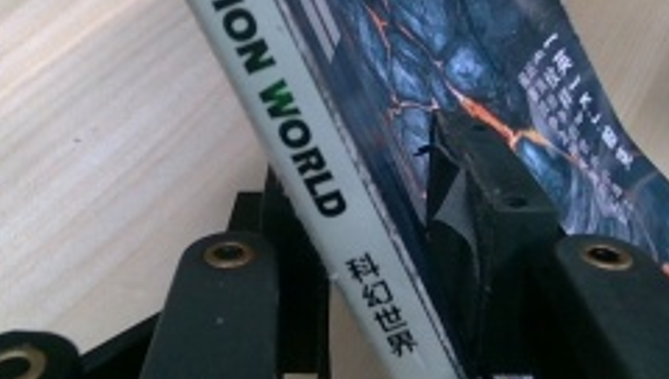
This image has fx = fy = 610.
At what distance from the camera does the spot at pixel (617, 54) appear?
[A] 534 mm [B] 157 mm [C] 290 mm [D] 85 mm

C

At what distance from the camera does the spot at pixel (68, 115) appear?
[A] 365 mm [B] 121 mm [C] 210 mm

C

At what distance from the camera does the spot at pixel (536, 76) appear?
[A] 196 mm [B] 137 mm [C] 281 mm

A

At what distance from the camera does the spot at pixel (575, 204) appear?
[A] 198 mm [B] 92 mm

A

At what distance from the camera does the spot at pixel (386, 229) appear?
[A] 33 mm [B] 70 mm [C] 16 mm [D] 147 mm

B

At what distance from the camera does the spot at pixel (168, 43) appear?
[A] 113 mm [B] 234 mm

B

